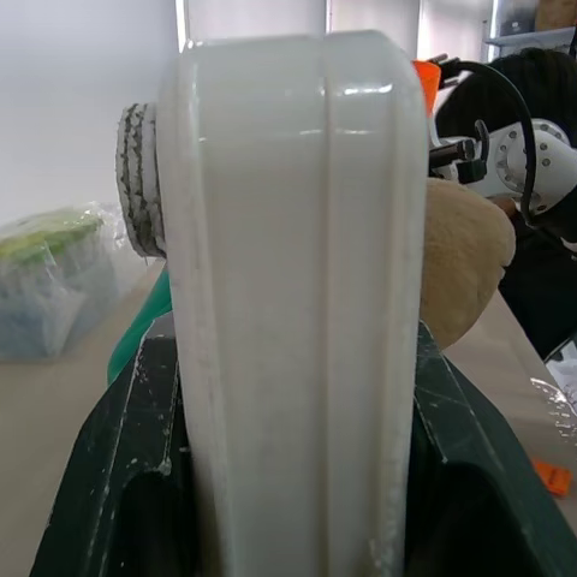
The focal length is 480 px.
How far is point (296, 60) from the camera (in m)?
0.059
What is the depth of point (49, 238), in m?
0.556
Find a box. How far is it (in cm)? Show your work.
Pixel: (287, 302)
Edges: (173, 304), (418, 304)
Size in pixels = 418 − 173 = 245 px
True size ≈ 3.0 cm
Distance = focal length × true size / size in pixels = 480 × 3.0 / 245 = 5.9 cm
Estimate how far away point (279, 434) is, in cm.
5.8
